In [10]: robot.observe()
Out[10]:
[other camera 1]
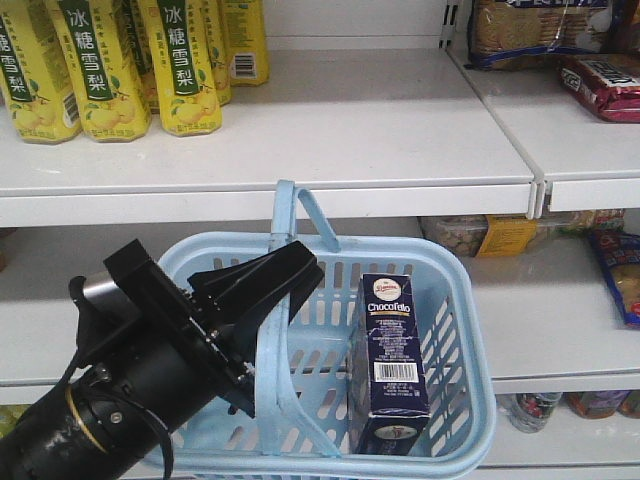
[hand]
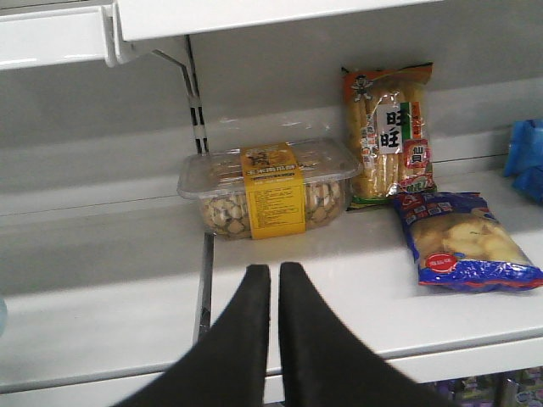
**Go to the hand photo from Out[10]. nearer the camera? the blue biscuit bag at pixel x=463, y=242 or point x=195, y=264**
The blue biscuit bag at pixel x=463, y=242, I think.

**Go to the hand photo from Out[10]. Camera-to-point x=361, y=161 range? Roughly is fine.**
It's 60cm away.

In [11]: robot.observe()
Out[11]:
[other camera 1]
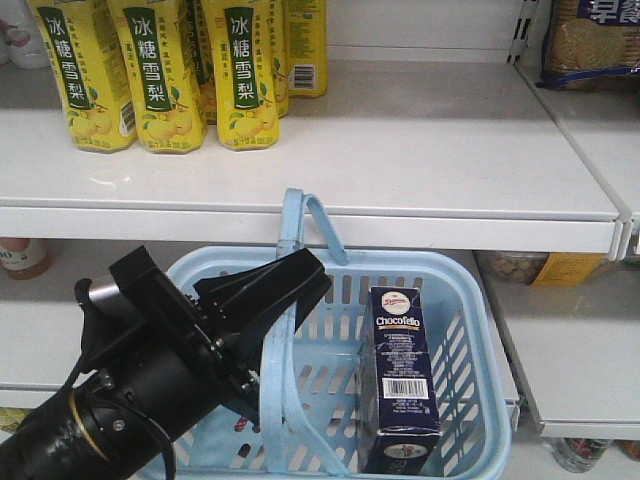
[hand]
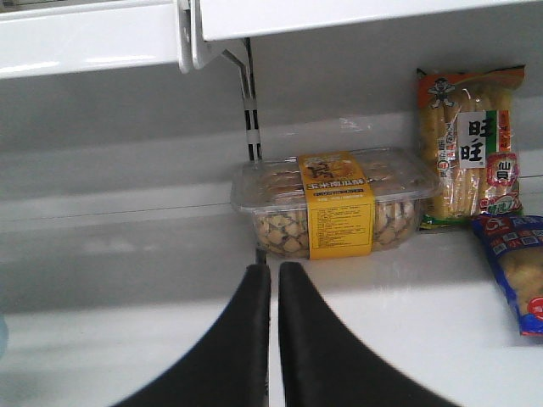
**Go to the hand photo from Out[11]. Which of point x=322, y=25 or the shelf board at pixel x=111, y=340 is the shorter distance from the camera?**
Point x=322, y=25, I think.

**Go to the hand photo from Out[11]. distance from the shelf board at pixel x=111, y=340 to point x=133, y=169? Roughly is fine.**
Best guess: 27cm.

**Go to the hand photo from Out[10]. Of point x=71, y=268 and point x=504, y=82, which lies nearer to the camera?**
Looks like point x=71, y=268.

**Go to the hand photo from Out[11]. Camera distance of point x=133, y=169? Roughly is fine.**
61cm, roughly.

